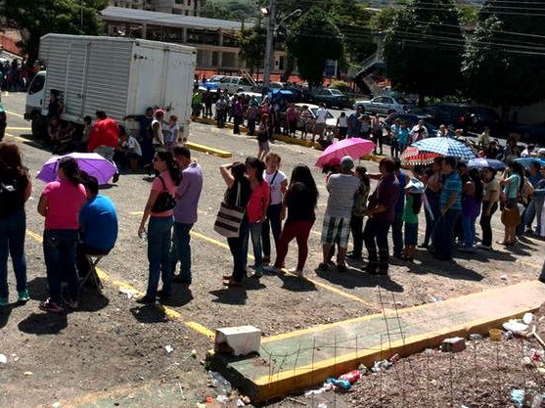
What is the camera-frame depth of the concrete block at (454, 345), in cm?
675.8
